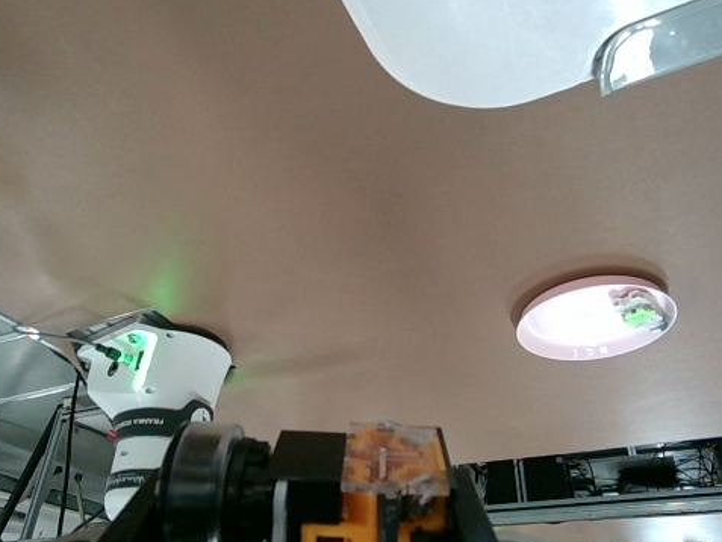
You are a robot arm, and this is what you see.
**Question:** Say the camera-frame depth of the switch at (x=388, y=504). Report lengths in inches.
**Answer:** 4.8

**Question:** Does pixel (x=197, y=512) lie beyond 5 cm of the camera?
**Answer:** Yes

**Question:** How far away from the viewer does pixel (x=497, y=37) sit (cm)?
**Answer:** 25.0

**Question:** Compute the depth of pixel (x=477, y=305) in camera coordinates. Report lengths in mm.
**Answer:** 704

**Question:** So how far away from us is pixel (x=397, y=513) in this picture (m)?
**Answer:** 0.123

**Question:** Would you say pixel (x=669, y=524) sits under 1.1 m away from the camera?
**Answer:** No

